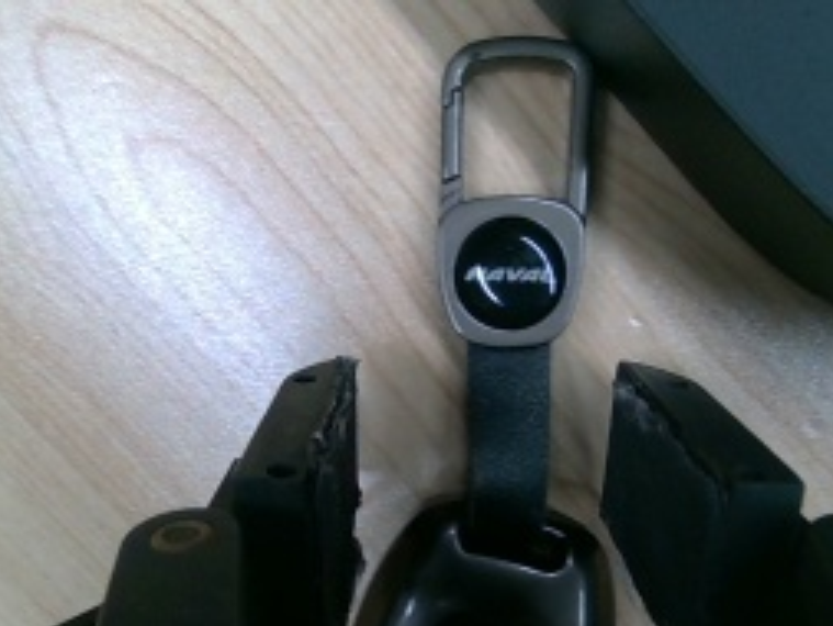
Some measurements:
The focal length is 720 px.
| true width of the round badge | 14 mm |
| the dark strap real-world length | 25 mm |
| distance the round badge at (508, 275) to the dark strap at (508, 370) | 12 mm |
